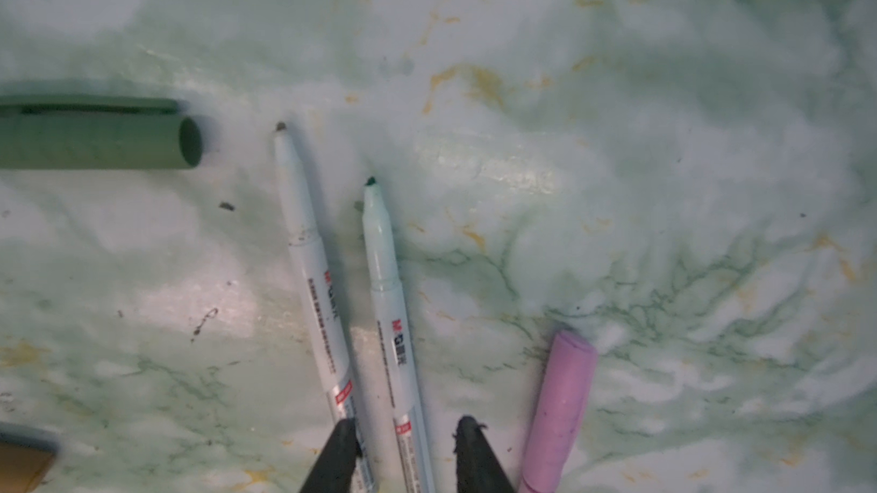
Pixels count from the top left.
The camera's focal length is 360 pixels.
**Which side should I shove the pink pen @ (573, 354) from, right or left, so it slides out of the frame across the closer side edge?**
Left

**Would light from a torch held at the pink pen @ (573, 354) have to travel right or left across the picture to reach the white pen @ (297, 206)?**
Left

**Which of the image's two halves, right or left, should you print if you want the white pen @ (297, 206) out of the print?**
Right

